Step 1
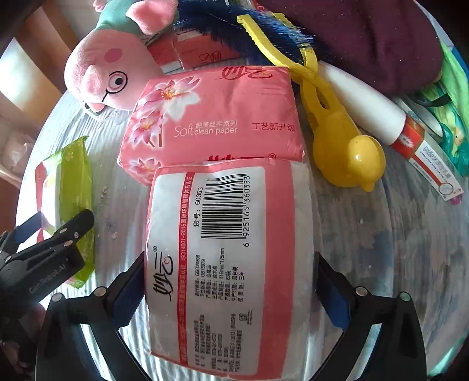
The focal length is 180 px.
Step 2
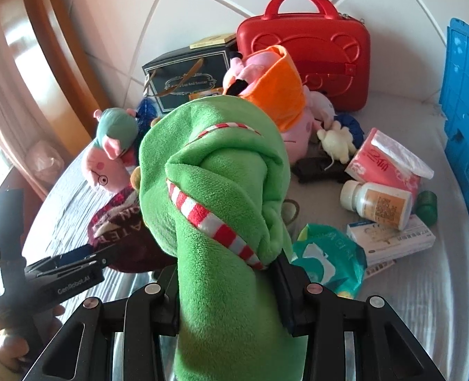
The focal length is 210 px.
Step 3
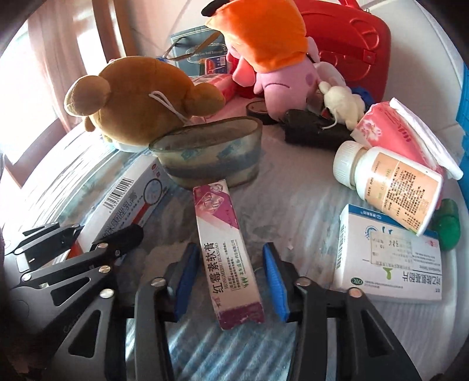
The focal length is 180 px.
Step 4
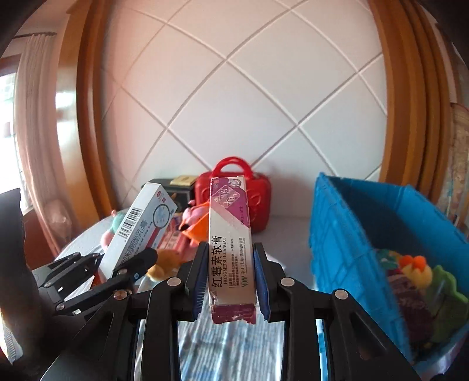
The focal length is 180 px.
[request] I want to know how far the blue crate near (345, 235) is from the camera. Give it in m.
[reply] 0.262
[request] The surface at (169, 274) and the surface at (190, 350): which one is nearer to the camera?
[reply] surface at (190, 350)
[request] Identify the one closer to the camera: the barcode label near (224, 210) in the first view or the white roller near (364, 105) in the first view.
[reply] barcode label
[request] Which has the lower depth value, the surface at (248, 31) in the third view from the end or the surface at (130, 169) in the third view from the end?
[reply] surface at (248, 31) in the third view from the end
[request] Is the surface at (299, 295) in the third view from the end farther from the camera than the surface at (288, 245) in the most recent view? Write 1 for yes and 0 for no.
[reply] 0
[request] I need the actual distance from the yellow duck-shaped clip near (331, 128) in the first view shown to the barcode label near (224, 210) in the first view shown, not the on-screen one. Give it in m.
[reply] 0.091
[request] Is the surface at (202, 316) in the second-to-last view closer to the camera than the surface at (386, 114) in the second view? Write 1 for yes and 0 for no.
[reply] 1
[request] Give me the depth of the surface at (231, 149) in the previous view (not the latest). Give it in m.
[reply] 0.139
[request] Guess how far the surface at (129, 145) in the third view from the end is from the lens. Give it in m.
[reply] 0.409
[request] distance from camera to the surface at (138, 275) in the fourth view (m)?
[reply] 0.116
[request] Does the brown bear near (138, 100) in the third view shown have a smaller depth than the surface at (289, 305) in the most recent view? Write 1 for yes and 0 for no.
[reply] 0
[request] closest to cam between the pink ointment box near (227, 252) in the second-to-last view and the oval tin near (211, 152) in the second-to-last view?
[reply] pink ointment box
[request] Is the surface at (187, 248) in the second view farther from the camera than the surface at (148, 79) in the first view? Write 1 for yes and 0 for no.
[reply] 0
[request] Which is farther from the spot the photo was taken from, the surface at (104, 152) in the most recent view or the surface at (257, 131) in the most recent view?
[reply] surface at (104, 152) in the most recent view
